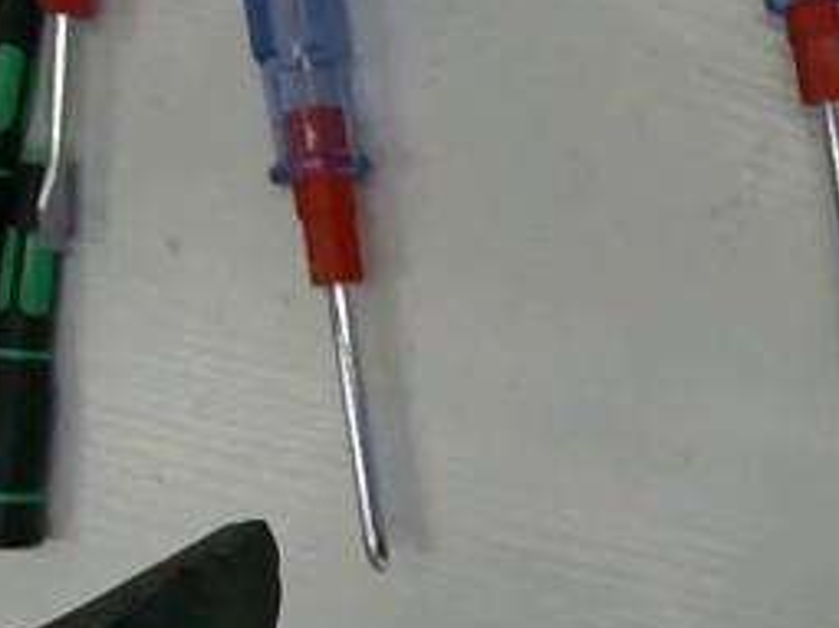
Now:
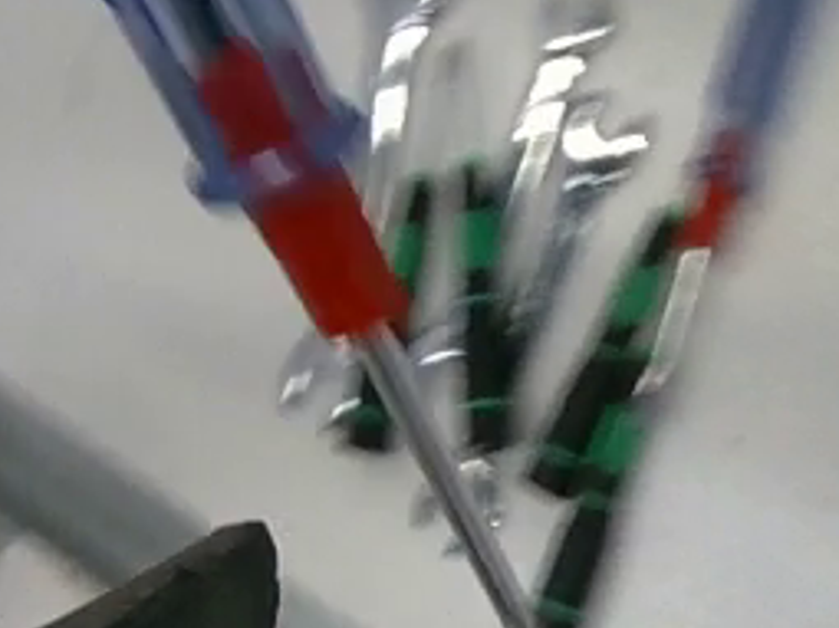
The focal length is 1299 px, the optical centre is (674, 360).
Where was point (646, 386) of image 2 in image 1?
[45, 200]
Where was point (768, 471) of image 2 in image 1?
[222, 270]
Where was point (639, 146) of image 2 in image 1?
out of view
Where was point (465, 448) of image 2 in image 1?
out of view
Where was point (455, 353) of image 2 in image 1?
out of view
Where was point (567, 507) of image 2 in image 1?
out of view
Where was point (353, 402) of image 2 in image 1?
out of view
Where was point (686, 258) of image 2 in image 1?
[53, 28]
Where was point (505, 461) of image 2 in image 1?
out of view
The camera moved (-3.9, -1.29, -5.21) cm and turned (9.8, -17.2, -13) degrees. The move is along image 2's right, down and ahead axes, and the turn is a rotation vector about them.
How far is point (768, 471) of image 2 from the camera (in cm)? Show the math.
In image 1: (222, 270)
Lens distortion: small
Corrected for the turn = (222, 270) rotated by (-9.8, 17.2, 13) degrees = (632, 440)
Parallax in x = 632 − 768 = -136 px
Pixels from centre = 632 − 674 = -42 px
Depth = (focal length × move right − pixels from centre × move ahead) ÷ parallax = (1299 × (-3.9) − (-42) × (-5.21)) ÷ (-136) = (-5066.1 − 218.82) ÷ (-136) = -5284.92 ÷ (-136) = 38.9 cm
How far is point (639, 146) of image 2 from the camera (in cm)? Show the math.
In image 1: out of view, so can't triangulate
Depth ≈ 41.9 cm
